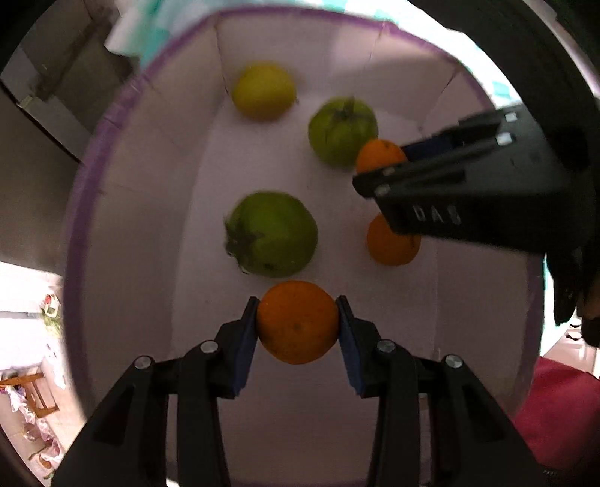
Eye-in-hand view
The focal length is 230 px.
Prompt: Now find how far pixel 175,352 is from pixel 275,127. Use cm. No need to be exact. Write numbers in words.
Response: Twenty-three centimetres

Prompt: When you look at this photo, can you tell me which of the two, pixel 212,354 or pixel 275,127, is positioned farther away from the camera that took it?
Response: Pixel 275,127

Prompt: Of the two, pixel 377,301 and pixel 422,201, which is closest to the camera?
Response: Pixel 422,201

